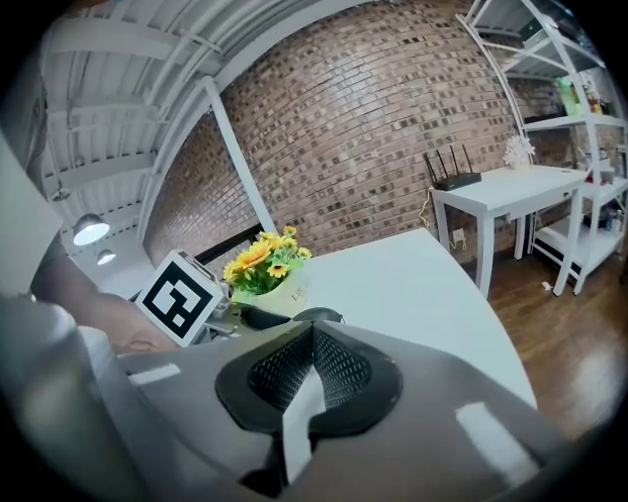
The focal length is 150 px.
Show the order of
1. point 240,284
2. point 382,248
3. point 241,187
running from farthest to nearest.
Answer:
point 241,187 → point 382,248 → point 240,284

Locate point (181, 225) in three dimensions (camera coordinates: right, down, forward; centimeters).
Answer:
(-211.7, -39.8, 196.4)

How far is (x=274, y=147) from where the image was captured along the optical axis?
1059mm

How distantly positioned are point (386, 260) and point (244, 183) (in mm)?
1181

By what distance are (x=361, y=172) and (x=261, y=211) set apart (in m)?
0.814

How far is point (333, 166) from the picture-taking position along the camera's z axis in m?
0.996

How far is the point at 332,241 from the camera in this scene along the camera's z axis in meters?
1.252

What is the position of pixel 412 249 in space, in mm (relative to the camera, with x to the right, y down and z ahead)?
(245, -2, 345)

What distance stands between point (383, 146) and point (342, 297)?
1.021m

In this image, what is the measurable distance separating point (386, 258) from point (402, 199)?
0.806m

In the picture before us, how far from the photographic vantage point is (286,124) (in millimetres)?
951

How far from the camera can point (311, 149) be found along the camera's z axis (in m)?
0.990

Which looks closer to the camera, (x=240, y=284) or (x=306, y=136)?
(x=240, y=284)

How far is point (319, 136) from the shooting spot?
93.2 centimetres

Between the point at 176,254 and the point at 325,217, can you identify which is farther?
the point at 325,217

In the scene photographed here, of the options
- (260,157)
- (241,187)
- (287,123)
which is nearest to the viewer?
(287,123)

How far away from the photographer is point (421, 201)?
0.900 metres

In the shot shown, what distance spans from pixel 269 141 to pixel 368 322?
1370 mm

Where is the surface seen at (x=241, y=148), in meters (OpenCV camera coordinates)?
(-0.657, -0.923, 1.144)

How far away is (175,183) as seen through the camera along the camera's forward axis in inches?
64.38

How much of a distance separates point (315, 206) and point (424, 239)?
924 millimetres

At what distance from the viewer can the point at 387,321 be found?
0.690 ft

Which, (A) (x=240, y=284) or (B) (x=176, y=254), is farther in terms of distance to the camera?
(A) (x=240, y=284)
